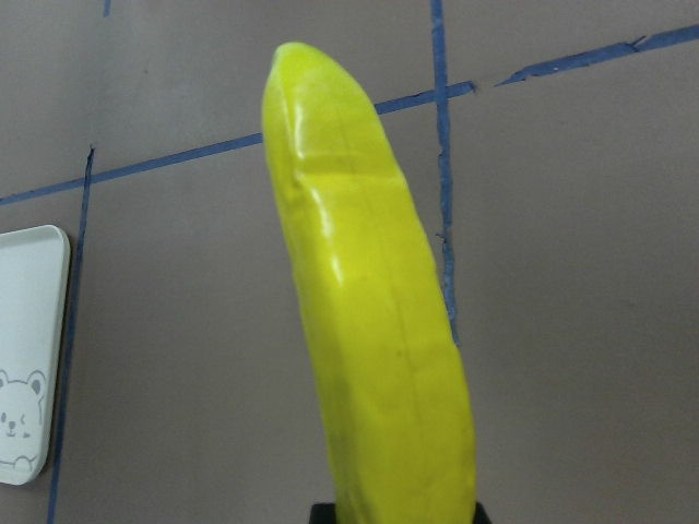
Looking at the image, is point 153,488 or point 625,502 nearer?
point 625,502

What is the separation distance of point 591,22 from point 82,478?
575 mm

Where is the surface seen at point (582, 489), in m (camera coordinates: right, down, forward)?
(0.136, 0.135, 0.296)

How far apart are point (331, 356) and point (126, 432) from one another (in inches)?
16.49

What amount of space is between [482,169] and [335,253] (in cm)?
26.1

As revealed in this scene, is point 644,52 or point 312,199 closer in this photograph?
point 312,199

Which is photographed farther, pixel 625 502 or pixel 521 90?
pixel 521 90

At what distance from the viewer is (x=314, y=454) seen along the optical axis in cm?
37.7

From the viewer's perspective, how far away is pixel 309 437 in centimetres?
38.0

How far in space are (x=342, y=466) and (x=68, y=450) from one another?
481 millimetres

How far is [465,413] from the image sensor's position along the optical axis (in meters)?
0.125

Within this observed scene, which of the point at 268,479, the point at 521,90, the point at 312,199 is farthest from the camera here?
the point at 268,479

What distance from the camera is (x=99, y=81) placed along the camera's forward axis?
58.1 cm

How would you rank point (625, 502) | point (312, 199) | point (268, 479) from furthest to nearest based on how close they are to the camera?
point (268, 479) > point (625, 502) > point (312, 199)

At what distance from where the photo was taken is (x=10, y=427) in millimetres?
537

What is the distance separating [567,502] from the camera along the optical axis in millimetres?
299

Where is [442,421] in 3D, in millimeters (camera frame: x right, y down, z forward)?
(22, 38, 120)

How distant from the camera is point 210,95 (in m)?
0.495

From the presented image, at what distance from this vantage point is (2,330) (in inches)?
22.63

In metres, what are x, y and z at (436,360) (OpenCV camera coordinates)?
(0.021, 0.024, 0.123)

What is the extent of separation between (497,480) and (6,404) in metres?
0.521

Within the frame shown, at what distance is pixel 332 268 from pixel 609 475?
259 mm

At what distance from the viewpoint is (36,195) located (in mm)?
596
